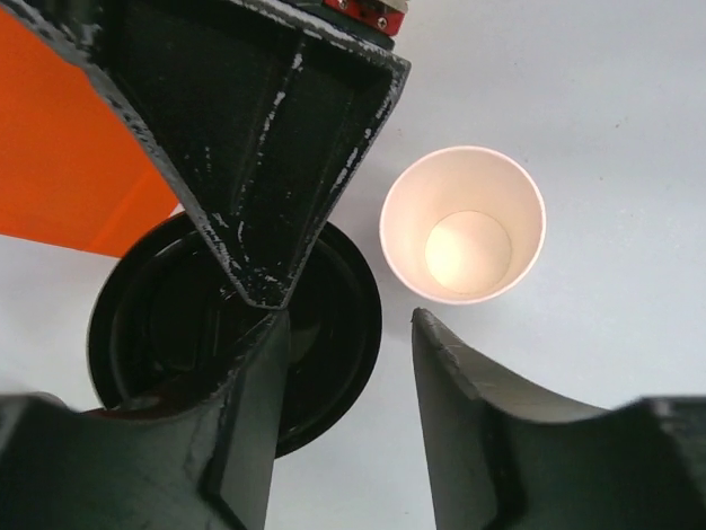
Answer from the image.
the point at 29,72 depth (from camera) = 9.7in
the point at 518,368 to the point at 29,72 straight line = 13.7in
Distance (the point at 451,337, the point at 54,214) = 12.5in
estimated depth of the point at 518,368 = 11.8in
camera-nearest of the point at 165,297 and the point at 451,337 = the point at 451,337
